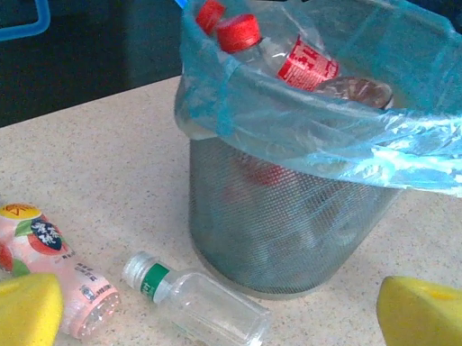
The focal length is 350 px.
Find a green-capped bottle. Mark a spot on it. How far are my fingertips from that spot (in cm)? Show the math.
Where the fingertips would meet: at (218, 294), depth ≈ 9.3 cm
Green-capped bottle: at (195, 305), depth ≈ 34.6 cm
Ahead = object depth - fingertip depth = 34.6 - 9.3 = 25.3 cm
Right of the fingertips ≈ -1.9 cm
Down from the fingertips ≈ 10.5 cm
Straight-line distance = √(ahead² + right² + down²) = √(25.3² + (-1.9)² + 10.5²) = 27.5 cm
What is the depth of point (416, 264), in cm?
47.7
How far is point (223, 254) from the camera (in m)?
0.385
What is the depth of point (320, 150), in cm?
22.5
